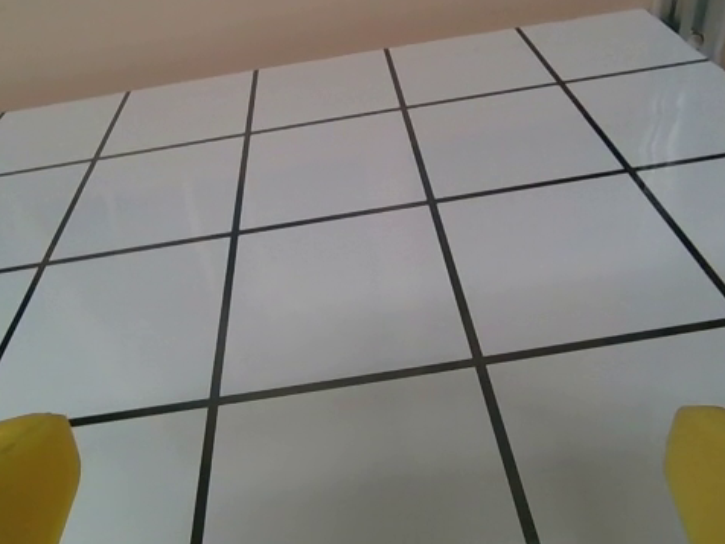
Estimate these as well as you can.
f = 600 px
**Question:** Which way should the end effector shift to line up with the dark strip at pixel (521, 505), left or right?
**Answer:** It's right for the dark strip at pixel (521, 505).

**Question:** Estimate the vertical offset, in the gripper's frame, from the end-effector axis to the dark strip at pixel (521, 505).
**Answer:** Move the gripper 8.5 cm down.

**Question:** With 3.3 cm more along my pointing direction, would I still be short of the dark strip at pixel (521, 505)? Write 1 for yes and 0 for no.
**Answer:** 1

